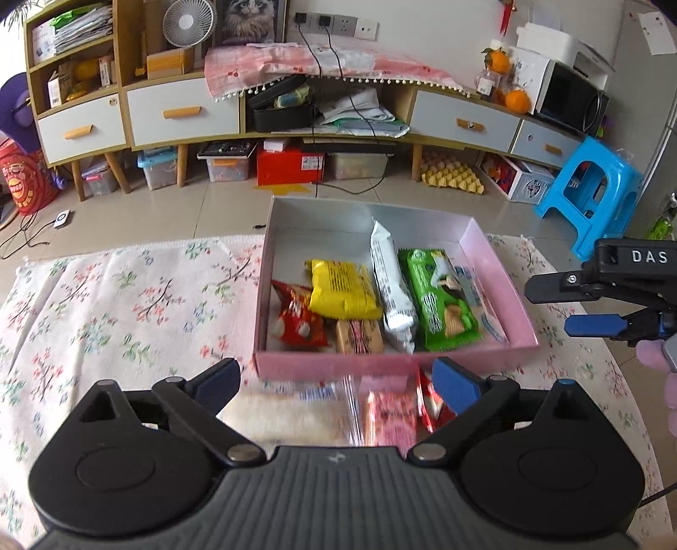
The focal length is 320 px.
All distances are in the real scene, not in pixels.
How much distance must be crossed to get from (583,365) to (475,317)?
0.556 feet

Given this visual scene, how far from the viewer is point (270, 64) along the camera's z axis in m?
0.725

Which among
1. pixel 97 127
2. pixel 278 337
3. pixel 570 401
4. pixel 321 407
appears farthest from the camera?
pixel 97 127

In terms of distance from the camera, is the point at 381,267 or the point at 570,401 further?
the point at 381,267

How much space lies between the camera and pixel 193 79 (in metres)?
0.694

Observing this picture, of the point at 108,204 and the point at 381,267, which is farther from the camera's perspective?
the point at 108,204

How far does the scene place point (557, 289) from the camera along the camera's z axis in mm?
156

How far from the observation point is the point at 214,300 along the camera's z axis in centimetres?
28.4

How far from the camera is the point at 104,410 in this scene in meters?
0.071

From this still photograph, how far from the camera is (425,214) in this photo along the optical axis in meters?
0.363

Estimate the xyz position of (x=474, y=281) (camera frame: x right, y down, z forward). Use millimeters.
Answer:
(150, -6, 320)

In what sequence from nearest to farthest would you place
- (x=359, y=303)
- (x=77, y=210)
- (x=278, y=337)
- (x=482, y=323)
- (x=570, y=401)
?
(x=570, y=401) → (x=278, y=337) → (x=359, y=303) → (x=482, y=323) → (x=77, y=210)

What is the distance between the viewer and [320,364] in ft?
0.720

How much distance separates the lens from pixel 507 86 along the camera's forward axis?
908mm

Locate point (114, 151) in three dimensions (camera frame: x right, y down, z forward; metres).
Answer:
(-0.767, -0.471, 0.814)

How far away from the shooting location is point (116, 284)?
0.276 meters

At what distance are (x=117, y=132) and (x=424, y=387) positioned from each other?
108.6 centimetres

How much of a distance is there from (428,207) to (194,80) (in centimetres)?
87.6

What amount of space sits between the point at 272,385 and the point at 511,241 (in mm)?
398

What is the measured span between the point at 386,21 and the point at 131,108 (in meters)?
0.945

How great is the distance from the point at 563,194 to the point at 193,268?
1.388m

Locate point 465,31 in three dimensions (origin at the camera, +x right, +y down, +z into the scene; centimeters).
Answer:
(52.7, -104.1, 87.6)

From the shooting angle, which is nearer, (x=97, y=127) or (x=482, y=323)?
(x=482, y=323)
